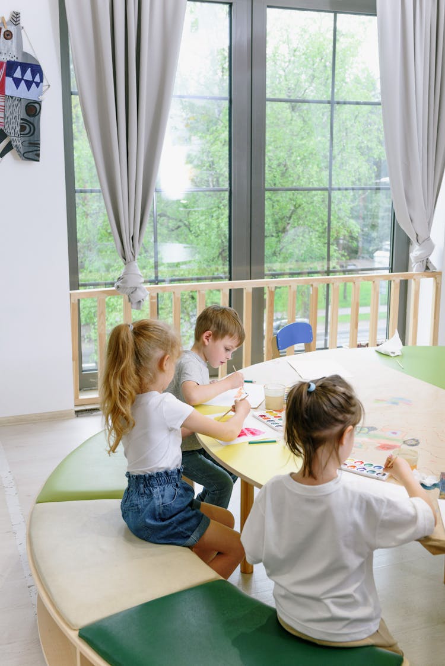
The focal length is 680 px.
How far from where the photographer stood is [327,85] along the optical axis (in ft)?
14.1

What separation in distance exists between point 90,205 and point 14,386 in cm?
111

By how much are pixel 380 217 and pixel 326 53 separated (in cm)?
113

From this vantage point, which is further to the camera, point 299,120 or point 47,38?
point 299,120

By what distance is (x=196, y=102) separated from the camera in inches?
160

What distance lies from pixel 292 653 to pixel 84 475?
42.3 inches

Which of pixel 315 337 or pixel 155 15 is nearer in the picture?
pixel 155 15

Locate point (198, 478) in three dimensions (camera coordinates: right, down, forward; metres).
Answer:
(-0.08, 0.49, 2.31)

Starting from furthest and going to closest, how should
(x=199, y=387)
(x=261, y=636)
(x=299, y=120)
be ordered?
(x=299, y=120) > (x=199, y=387) > (x=261, y=636)

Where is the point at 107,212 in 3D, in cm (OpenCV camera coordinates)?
(-62, -66, 371)

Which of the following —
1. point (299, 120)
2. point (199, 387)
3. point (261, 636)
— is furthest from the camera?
point (299, 120)

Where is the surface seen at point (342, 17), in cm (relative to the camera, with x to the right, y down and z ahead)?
(75, -198, 429)

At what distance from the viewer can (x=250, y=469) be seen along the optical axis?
1682 millimetres

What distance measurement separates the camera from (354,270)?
15.2 ft

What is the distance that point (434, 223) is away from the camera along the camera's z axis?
470cm

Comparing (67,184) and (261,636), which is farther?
(67,184)

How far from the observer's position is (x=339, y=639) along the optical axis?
138cm

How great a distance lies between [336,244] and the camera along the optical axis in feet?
14.9

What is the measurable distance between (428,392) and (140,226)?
210 centimetres

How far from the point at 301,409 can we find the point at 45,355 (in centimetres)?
268

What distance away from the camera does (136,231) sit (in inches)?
150

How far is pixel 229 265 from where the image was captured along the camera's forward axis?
4.35 metres

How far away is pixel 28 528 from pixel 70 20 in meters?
2.62
